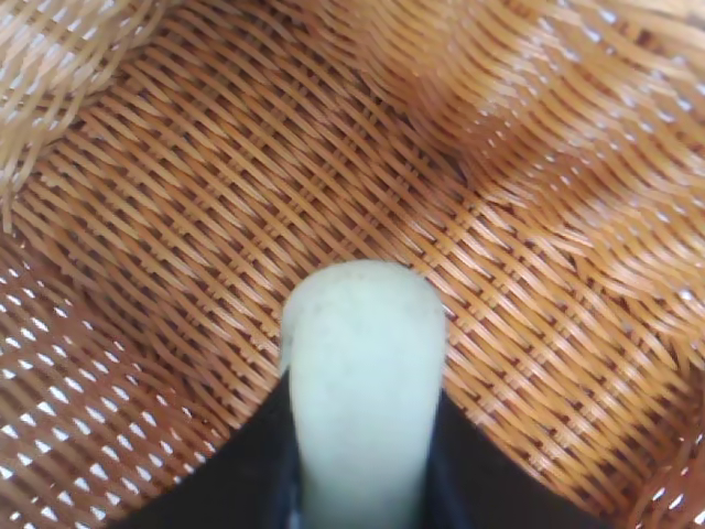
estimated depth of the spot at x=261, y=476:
0.075m
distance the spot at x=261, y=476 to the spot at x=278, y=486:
0.004m
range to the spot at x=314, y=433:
0.085m
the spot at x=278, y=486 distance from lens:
0.072m
